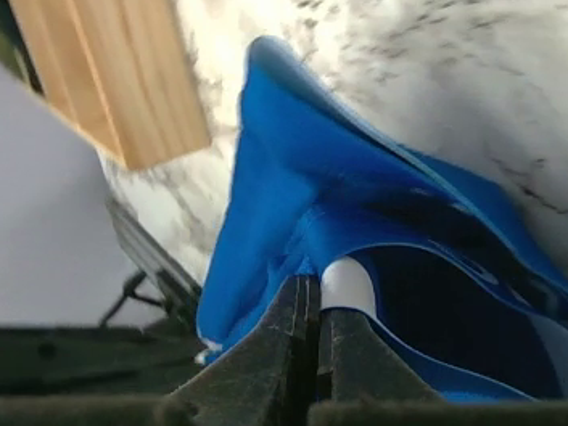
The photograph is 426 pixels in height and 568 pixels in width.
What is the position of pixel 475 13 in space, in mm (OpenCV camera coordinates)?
(47, -49, 149)

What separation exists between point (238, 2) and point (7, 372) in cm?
18.8

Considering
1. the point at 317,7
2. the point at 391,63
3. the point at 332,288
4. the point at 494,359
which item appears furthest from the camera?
the point at 317,7

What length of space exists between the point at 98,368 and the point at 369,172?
18.9cm

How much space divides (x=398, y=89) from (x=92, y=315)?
74.3cm

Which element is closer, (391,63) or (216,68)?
(391,63)

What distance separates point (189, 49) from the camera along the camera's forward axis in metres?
0.34

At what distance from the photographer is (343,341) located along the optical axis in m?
0.10

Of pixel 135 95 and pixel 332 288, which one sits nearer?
pixel 332 288

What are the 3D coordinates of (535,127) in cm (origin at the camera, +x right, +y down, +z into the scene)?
(6.0, -2.0, 14.6)

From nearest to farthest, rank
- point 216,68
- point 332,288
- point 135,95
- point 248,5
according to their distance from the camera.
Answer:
point 332,288
point 248,5
point 216,68
point 135,95

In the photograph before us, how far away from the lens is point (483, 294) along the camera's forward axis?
0.15 meters

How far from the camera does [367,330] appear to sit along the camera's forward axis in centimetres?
10.3

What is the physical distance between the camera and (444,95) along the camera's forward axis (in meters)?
0.17

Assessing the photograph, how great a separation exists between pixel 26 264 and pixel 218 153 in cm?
52.2

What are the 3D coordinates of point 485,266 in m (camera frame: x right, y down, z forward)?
(0.050, 0.013, 0.152)

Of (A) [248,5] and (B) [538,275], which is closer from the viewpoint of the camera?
(B) [538,275]

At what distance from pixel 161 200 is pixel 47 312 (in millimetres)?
374

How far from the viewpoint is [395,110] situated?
0.636 ft

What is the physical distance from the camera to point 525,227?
0.16 m

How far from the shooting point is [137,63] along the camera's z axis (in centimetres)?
33.4

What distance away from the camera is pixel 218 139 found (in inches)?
13.89
